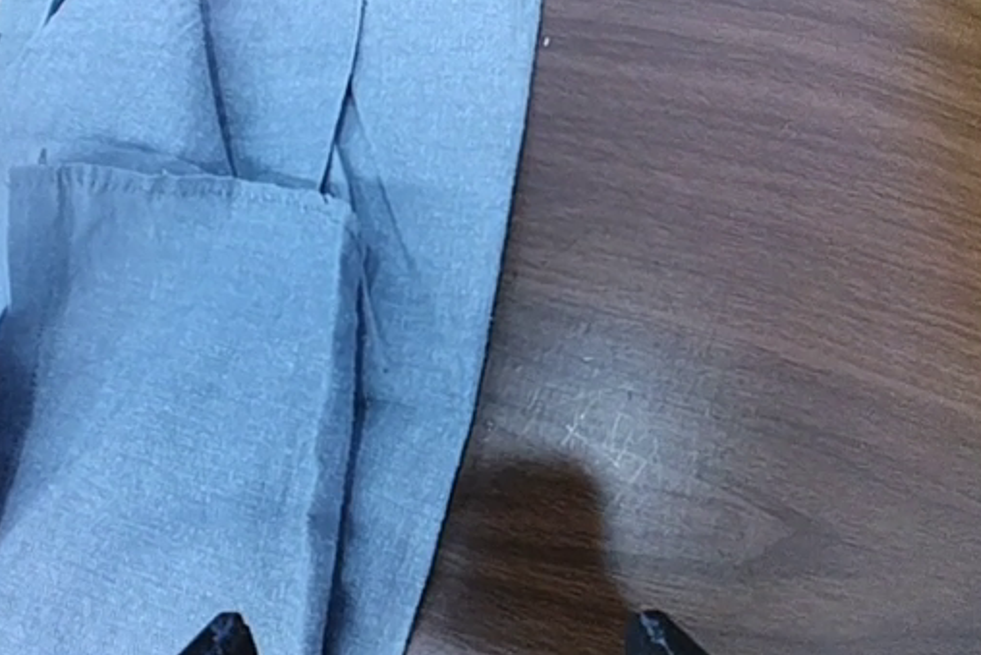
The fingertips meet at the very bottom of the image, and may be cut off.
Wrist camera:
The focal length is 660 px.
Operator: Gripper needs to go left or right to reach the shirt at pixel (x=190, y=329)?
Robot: left
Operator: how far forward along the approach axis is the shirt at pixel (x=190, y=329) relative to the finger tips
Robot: 9.1 cm
